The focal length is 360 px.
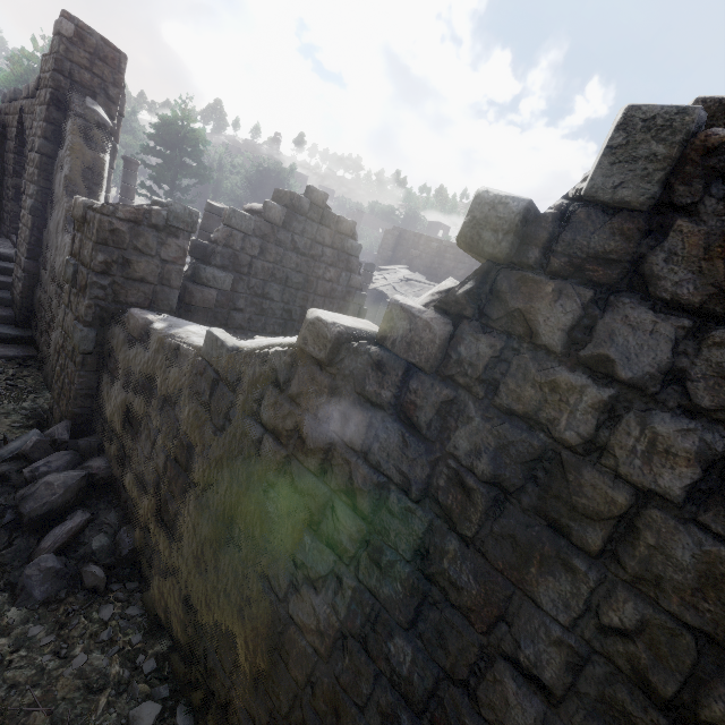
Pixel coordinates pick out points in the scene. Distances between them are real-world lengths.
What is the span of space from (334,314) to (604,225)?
2086mm

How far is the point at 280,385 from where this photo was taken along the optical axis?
3373mm

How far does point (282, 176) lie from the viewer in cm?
4738

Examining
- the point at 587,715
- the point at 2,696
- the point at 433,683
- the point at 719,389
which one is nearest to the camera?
the point at 719,389

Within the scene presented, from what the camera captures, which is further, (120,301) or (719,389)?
(120,301)

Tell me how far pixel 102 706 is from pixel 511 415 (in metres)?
5.00

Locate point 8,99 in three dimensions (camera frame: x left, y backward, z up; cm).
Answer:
(1217, -1246, 905)

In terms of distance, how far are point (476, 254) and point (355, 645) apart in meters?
2.94

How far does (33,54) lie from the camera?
67.8 feet

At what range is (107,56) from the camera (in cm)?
861

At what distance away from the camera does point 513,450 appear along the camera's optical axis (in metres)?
2.06

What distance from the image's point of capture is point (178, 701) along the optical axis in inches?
154

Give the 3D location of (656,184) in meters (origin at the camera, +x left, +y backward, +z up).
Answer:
(-1.35, -1.66, 0.82)

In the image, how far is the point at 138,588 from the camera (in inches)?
190

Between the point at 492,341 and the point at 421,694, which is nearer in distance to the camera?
the point at 492,341

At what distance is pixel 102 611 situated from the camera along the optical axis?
4441mm

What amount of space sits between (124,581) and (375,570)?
4202mm

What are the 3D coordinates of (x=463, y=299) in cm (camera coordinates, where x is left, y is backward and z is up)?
(-64, -229, 40)

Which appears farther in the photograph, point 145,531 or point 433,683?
point 145,531

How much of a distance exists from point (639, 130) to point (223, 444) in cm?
406

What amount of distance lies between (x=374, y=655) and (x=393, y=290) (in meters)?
17.7

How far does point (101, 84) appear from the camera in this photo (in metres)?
8.73

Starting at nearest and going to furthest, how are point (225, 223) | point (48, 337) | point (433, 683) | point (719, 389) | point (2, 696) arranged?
1. point (719, 389)
2. point (433, 683)
3. point (2, 696)
4. point (225, 223)
5. point (48, 337)
